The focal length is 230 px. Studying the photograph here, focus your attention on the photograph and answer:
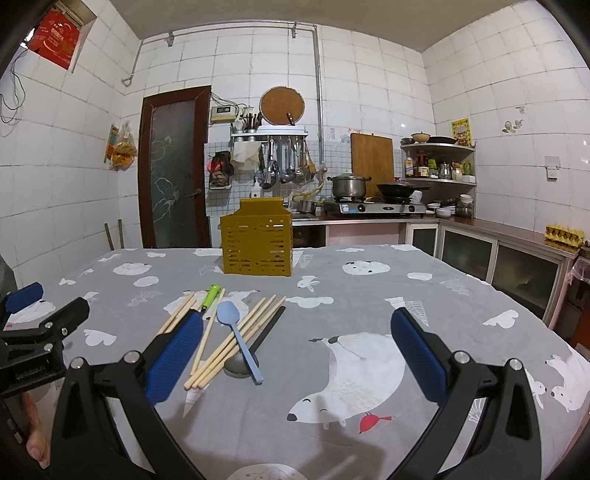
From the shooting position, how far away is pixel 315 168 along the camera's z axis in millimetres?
1736

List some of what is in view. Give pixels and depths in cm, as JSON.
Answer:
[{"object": "light blue spoon", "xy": [238, 332], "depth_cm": 26.2}, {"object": "yellow slotted utensil holder", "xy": [257, 239], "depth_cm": 47.2}, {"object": "dark ladle", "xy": [258, 342], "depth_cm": 25.5}]

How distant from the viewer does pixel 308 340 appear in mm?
263

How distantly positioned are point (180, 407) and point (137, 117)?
86.28 inches

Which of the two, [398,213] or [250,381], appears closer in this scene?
[250,381]

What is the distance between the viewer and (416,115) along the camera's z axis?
184.7 centimetres

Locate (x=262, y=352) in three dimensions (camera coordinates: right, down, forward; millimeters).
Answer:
(-39, 127, 239)

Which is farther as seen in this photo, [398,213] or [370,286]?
[398,213]

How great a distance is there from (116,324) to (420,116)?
2.677 meters

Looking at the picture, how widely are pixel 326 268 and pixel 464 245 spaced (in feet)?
4.295

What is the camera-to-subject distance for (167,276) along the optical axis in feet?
1.517

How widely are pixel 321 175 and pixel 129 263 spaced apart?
153.3 centimetres

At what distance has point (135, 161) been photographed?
150.6 cm

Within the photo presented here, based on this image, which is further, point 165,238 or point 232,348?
point 165,238

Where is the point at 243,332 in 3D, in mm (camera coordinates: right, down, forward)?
(-68, 117, 273)

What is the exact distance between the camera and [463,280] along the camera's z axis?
0.386m

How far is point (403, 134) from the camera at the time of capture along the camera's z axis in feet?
6.118

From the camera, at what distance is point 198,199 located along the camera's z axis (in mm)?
1689
